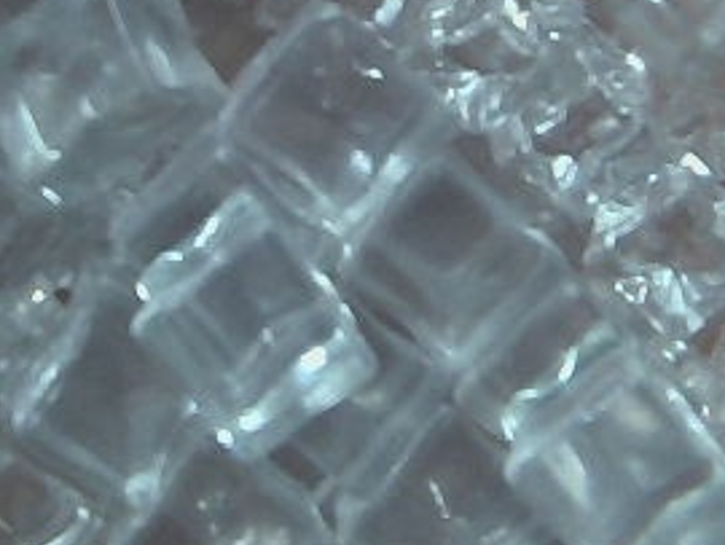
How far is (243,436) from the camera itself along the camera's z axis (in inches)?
6.44

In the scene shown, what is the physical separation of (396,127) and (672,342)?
0.052 m

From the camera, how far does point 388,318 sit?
0.170 meters

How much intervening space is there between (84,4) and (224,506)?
0.230ft

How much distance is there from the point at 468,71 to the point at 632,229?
0.109 feet

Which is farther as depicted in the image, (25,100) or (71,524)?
(71,524)

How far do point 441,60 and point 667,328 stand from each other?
0.051 metres

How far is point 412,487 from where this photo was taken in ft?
0.575

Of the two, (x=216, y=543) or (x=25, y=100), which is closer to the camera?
(x=25, y=100)

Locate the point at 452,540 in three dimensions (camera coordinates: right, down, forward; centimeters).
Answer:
(1.2, 3.7, 17.8)

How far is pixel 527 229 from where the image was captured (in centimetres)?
17.2

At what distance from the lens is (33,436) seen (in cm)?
16.8

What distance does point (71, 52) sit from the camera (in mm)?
153

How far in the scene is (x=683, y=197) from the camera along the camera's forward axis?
0.181m

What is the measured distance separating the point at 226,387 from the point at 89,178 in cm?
3.2

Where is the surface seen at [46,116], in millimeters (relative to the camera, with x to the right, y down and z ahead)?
(-40, -20, 154)

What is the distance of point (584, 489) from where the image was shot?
163 millimetres

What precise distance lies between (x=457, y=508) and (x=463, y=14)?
0.068 meters

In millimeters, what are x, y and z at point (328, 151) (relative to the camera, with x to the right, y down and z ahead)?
(-4, -16, 163)

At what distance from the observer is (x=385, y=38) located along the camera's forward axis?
165 millimetres
